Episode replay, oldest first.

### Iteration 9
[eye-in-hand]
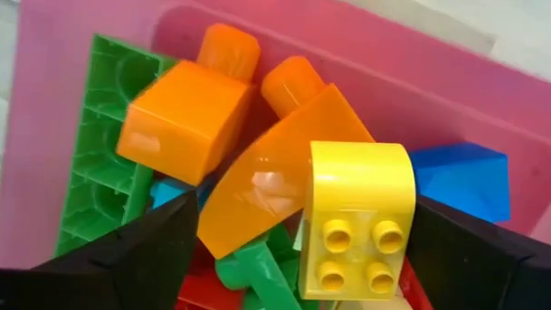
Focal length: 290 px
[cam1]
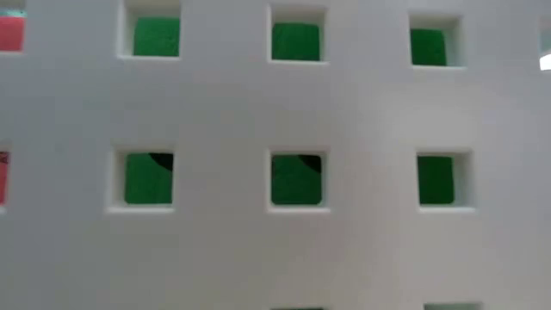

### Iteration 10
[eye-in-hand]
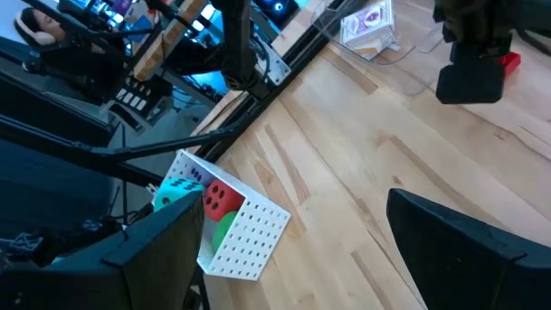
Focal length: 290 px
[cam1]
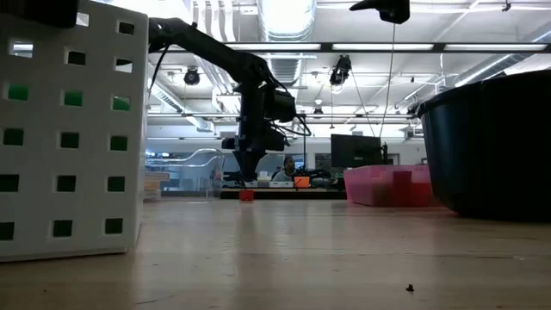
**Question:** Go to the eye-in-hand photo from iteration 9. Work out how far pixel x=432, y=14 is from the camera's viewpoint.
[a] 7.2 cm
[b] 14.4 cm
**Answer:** b

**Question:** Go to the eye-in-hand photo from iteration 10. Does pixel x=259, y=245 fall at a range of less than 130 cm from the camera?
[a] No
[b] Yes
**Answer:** b

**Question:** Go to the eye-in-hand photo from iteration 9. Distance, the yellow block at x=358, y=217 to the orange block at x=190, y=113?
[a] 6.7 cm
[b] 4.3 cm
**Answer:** a

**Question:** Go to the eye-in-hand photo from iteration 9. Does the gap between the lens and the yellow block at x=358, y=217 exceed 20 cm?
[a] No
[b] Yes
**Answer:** a

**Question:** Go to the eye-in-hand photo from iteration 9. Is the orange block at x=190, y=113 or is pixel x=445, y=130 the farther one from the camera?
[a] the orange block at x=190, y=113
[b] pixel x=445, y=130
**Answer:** b

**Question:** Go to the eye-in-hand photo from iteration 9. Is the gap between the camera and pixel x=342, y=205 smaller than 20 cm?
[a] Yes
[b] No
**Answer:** a

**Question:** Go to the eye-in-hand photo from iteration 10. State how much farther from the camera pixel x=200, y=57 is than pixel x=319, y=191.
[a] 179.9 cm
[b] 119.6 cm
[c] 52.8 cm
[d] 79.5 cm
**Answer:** b

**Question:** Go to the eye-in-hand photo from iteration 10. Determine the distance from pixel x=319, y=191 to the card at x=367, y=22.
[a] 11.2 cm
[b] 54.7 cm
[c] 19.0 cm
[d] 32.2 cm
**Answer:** d

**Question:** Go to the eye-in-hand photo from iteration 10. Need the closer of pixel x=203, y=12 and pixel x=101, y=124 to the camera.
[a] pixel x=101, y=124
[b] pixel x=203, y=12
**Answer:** b

